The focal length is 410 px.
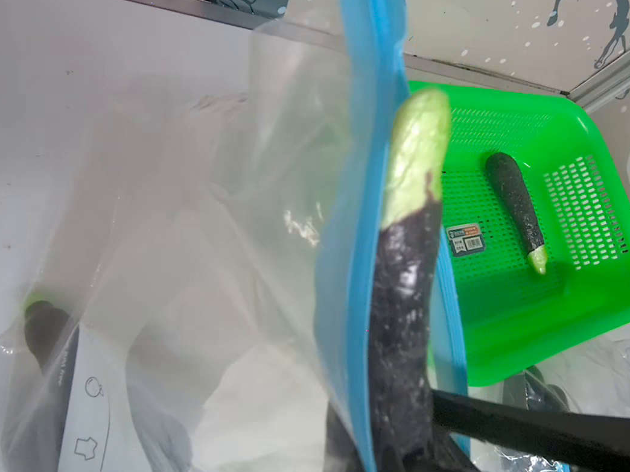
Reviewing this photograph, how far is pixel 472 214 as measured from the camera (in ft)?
1.592

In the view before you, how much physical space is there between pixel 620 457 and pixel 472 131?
1.338ft

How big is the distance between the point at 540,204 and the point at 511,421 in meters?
0.512

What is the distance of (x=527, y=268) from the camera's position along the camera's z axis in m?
0.495

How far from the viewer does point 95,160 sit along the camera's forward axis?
0.354 m

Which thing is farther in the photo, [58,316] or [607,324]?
[607,324]

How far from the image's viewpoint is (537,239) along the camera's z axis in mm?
475

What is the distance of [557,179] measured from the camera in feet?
1.738

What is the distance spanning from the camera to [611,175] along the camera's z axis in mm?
475

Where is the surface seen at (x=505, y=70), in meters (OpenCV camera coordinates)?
(0.315, -0.256, 0.631)

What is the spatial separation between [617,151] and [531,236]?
345 millimetres

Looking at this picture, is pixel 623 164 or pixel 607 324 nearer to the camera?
pixel 607 324

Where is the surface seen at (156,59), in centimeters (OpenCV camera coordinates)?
(-14.2, -15.3, 40.1)

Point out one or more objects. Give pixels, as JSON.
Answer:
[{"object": "zip-top bag", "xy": [182, 269]}, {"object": "blue zipper", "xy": [371, 132]}]

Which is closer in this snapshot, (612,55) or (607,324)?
(607,324)

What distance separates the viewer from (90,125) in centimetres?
36.1

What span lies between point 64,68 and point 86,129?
2.13 inches

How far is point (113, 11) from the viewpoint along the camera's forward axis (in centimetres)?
40.0
